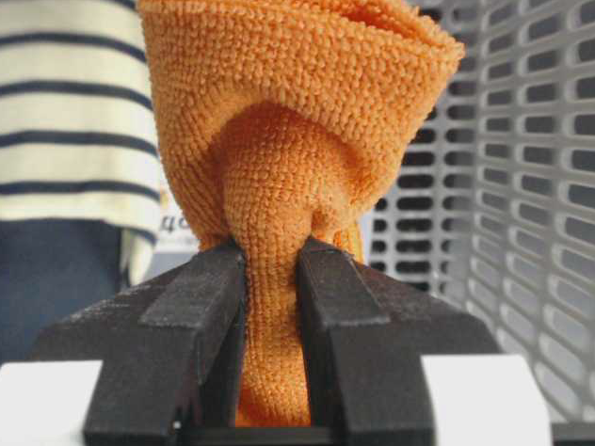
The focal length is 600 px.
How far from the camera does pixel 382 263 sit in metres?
0.410

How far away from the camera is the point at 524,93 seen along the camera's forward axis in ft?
1.048

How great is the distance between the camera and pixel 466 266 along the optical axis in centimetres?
38.9

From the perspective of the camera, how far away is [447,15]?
0.364 meters

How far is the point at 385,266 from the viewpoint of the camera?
0.410 meters

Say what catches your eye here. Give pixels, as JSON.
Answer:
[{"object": "cloth", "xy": [287, 121]}]

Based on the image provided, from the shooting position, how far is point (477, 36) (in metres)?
0.355

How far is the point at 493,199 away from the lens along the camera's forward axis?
35.8 centimetres
